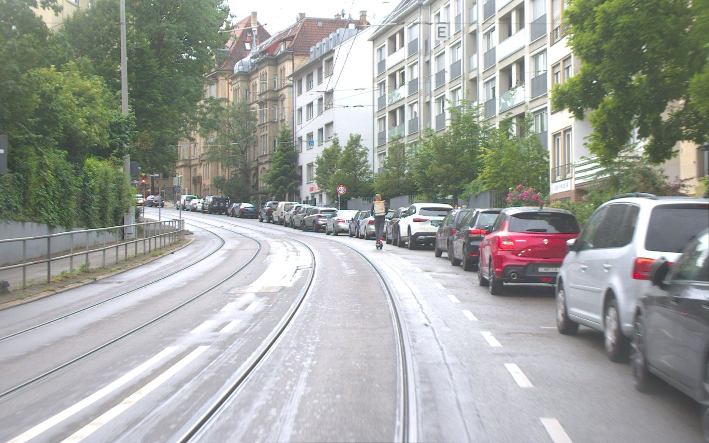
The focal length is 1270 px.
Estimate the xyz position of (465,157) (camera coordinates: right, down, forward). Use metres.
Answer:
(5.72, -3.00, 64.14)

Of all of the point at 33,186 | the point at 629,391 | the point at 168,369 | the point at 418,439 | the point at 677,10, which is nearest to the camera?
the point at 418,439

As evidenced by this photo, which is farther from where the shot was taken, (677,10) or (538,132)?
(538,132)

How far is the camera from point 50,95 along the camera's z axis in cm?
3393

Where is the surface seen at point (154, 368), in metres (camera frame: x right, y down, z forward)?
(-1.86, 1.42, 11.87)

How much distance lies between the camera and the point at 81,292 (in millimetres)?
22272

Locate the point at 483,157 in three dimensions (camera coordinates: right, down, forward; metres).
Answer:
(6.73, -3.05, 64.91)

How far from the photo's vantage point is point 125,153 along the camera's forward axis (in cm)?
5085

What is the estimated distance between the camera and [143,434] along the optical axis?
8434 millimetres

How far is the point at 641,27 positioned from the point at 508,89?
49053 millimetres

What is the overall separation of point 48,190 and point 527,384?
25341mm

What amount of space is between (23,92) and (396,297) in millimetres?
13062

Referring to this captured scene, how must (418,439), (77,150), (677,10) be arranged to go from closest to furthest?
(418,439), (677,10), (77,150)

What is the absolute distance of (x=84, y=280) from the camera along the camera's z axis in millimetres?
24530

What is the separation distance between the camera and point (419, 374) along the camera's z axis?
11.2m

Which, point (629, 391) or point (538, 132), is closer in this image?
point (629, 391)

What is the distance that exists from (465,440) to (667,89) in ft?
54.7

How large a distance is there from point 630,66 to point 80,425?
14457mm

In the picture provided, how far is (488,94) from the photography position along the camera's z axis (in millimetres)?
76436

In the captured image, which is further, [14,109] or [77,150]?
[77,150]

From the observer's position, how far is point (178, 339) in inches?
567

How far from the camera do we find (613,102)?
22.6m

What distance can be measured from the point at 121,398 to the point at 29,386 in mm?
1211
